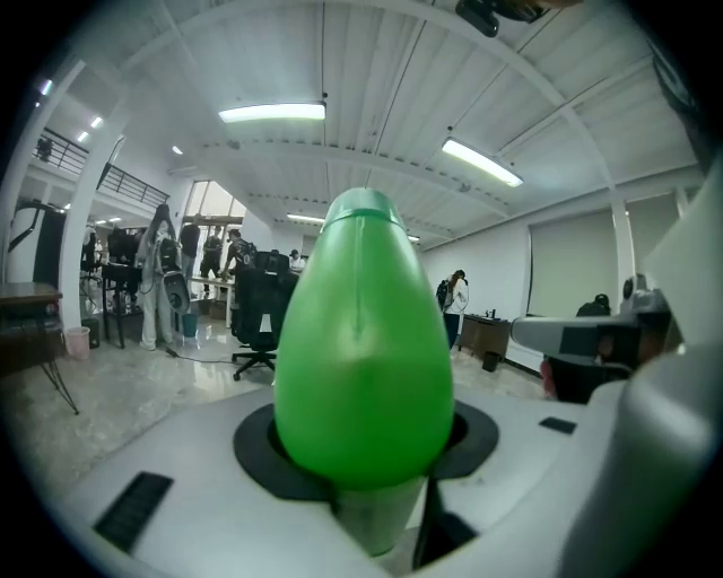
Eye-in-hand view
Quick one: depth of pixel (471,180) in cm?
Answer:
220
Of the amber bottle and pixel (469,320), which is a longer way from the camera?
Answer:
can't see any amber bottle
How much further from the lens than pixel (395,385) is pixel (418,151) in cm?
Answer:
182
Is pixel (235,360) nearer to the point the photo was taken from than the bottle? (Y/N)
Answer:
N
